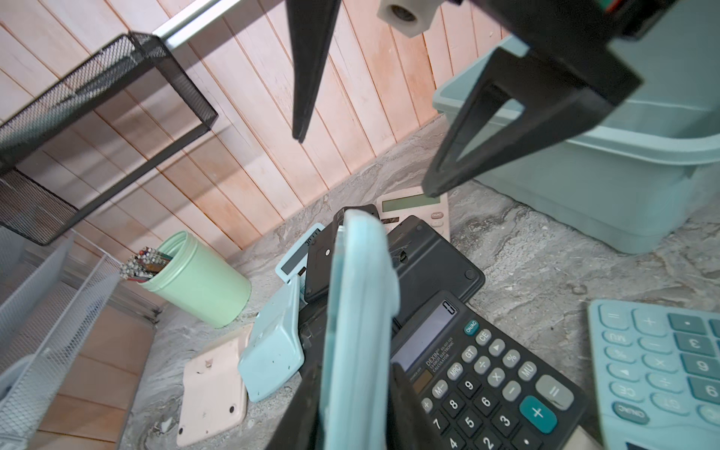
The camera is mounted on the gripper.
> Find the distance between the surface at [515, 319] and the camera.
A) 17.3 centimeters
B) 11.3 centimeters
C) 7.3 centimeters
D) 26.7 centimeters
D) 26.7 centimeters
> For this image, is the camera closer to the surface at [215, 195] or not, when compared with the surface at [367, 384]?
A) Yes
B) No
B) No
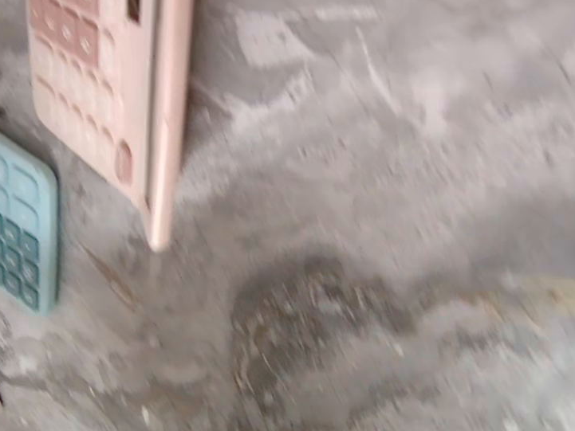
> Find the distance between the pink calculator near [101, 52] and the camera.
A) 23.2 centimeters
B) 39.1 centimeters
A) 23.2 centimeters
> For this image, is the camera closer to the surface at [383, 350] or not, when compared with the surface at [411, 23]?
A) Yes
B) No
B) No
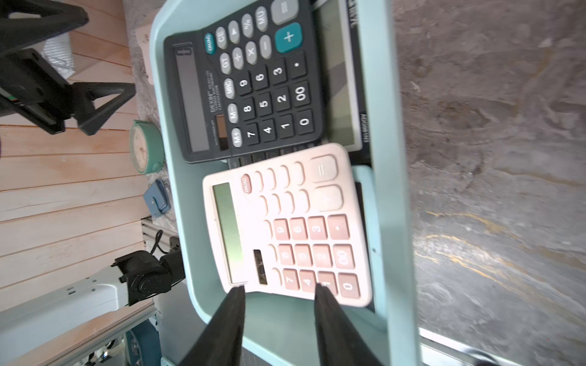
> Find the distance between the pink calculator near [285, 227] and the camera.
A) 39.4 centimeters
B) 8.2 centimeters
C) 18.0 centimeters
D) 3.8 centimeters
C) 18.0 centimeters
> For this image, is the camera closer to the black calculator near [247, 88] or not, when compared with the surface at [164, 321]?
A) Yes
B) No
A) Yes
